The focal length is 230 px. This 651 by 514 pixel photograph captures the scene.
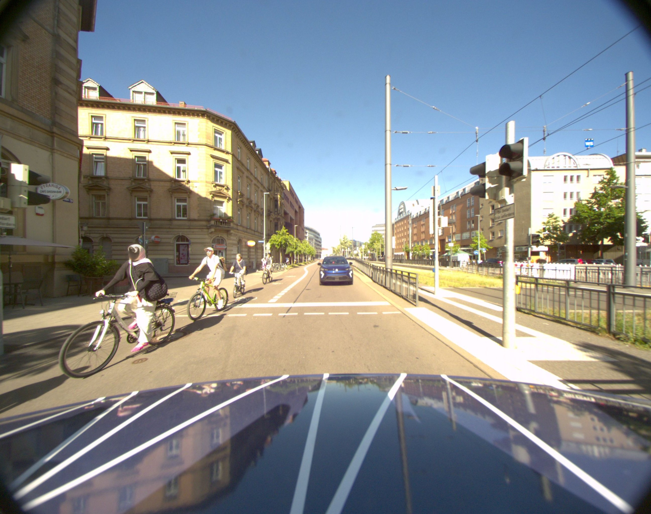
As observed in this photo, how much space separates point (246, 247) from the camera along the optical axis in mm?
28538

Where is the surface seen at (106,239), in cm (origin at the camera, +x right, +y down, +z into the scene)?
(-2086, -192, 2163)

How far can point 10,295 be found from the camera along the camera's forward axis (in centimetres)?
751

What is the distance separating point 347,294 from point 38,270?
1141 centimetres

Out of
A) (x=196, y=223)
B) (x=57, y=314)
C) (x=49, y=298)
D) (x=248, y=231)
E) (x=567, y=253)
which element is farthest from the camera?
(x=567, y=253)

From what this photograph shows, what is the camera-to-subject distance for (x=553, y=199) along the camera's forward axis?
123 ft

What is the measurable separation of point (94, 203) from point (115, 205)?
1899 mm

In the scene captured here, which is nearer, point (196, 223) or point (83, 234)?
point (83, 234)

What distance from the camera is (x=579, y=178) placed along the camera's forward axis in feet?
124

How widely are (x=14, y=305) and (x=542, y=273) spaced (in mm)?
25074

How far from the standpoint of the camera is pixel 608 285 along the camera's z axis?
11.4 metres

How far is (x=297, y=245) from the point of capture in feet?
143

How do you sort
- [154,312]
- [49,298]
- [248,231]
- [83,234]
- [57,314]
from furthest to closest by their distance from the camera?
[248,231], [83,234], [49,298], [57,314], [154,312]

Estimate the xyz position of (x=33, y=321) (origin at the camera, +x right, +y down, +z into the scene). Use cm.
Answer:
(-774, 162, 603)

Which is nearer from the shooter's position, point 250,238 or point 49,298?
point 49,298

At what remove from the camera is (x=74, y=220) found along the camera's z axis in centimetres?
936

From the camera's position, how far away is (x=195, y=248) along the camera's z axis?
22410 mm

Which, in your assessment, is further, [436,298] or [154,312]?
[436,298]

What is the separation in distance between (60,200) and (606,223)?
53991mm

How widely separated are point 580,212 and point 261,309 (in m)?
49.7

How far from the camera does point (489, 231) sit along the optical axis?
157 ft

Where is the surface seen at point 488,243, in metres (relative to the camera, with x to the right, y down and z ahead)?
(34.12, -3.32, 48.30)

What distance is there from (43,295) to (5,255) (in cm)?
172
